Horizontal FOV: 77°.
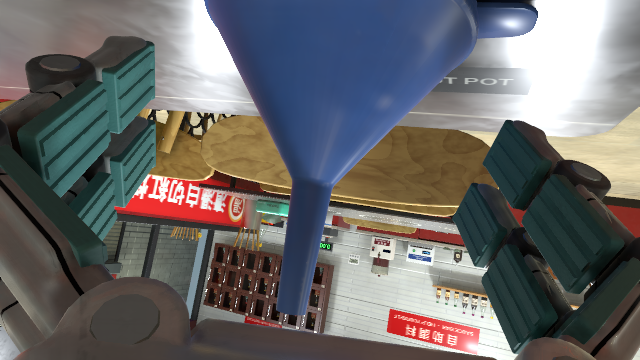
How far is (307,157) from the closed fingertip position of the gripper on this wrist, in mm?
11

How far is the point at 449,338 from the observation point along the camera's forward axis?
495.5 centimetres

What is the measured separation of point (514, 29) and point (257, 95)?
103 millimetres

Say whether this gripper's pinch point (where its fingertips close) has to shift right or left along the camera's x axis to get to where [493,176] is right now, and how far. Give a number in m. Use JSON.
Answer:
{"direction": "right", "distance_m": 0.061}

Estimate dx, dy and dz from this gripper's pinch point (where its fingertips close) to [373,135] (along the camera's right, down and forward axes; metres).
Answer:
(0.020, -0.003, 0.010)

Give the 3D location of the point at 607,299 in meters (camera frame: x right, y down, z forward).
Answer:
(0.053, 0.022, 0.075)

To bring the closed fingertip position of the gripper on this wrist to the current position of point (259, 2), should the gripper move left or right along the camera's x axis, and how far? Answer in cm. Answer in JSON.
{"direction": "left", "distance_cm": 2.2}

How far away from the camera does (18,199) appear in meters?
0.06

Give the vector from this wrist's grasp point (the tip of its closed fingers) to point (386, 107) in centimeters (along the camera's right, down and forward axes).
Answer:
(2.4, -1.3, 0.3)

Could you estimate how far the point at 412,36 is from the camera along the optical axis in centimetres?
13.7

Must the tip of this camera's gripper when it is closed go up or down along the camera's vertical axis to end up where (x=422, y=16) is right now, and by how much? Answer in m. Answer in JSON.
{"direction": "up", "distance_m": 0.040}

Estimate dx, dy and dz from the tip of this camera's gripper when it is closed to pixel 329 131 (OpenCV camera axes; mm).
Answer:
(2, -4, 1)

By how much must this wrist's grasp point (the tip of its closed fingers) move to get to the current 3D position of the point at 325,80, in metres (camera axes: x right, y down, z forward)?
(0.000, -0.021, -0.008)

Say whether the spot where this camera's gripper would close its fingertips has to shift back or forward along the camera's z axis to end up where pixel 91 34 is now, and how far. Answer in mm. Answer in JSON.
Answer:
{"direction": "forward", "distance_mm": 90}

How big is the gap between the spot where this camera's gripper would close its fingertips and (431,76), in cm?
5.0

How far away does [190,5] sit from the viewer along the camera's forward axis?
185 millimetres

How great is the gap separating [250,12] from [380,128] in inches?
2.52

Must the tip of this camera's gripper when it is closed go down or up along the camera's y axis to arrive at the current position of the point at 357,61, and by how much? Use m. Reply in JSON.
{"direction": "up", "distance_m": 0.026}

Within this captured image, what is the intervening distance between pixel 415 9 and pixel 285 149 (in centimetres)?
6.9

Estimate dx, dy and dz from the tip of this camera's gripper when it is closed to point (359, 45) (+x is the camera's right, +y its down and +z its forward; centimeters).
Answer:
(1.2, -3.1, -1.4)
